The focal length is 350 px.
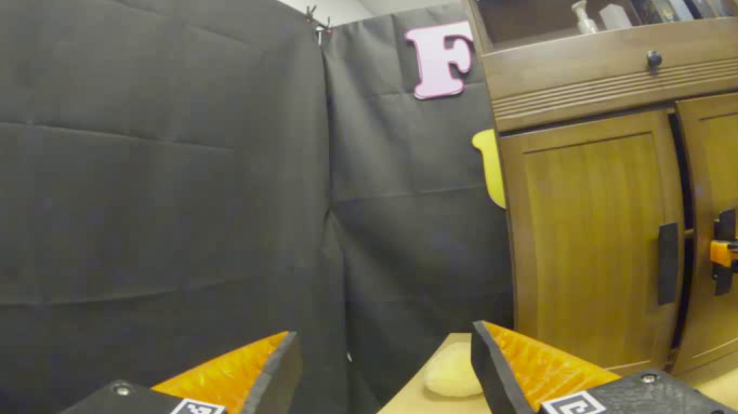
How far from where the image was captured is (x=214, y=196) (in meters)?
1.021

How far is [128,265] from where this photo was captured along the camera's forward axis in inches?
30.92

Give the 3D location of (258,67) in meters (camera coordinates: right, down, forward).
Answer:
(-0.448, -0.612, 1.216)

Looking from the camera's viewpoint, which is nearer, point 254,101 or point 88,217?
point 88,217

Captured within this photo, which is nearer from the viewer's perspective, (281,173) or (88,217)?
(88,217)

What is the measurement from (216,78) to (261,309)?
3.004 ft

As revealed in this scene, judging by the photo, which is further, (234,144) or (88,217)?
(234,144)

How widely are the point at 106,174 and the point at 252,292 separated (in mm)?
606

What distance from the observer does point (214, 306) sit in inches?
37.33

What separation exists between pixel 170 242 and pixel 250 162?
0.423 meters

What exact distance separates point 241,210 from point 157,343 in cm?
56.6

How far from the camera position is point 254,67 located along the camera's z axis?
1.201 meters

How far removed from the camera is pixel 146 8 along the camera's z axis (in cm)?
82.8

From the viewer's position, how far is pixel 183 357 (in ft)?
2.745

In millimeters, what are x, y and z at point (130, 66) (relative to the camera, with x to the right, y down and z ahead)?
(-755, -459, 806)

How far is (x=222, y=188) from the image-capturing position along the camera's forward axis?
3.426 ft

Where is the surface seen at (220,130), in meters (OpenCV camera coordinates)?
(-0.505, -0.279, 1.065)

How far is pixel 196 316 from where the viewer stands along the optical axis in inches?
35.43

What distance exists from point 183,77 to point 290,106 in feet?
1.528

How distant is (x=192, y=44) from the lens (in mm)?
988

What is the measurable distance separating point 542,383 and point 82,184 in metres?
1.029
